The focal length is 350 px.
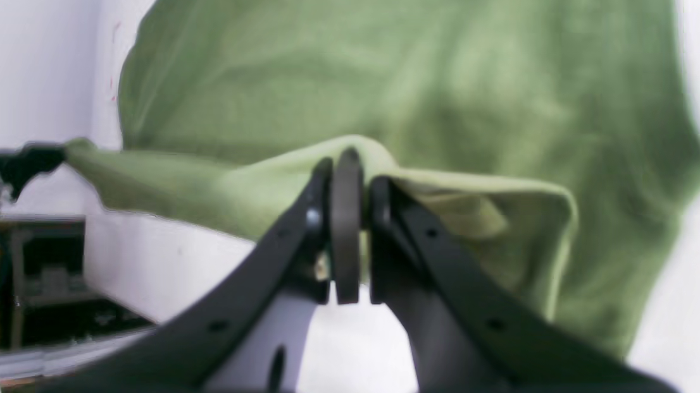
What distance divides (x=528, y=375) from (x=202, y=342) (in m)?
0.048

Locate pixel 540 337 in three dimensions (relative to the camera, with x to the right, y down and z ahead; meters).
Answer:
(0.030, 0.022, 0.053)

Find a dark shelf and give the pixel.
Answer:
(43, 282)

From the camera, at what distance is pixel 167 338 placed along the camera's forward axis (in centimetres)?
5.4

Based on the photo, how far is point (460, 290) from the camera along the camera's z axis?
63 mm

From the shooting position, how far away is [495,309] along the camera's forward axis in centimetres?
5.9

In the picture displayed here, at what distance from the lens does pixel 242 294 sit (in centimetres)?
6.4

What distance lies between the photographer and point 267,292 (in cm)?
6.5

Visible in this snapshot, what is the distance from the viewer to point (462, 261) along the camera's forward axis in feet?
0.236

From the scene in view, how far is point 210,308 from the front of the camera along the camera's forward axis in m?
0.061

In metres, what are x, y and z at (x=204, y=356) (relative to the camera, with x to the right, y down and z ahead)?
(-0.021, 0.023, 0.051)

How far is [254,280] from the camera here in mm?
68
